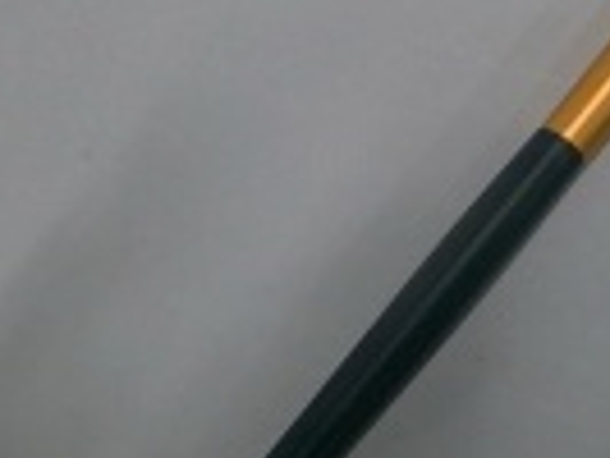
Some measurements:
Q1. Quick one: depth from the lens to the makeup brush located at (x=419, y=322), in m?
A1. 0.127 metres

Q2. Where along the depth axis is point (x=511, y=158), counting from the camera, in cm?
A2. 13.4 centimetres

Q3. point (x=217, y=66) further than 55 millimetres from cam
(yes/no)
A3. yes

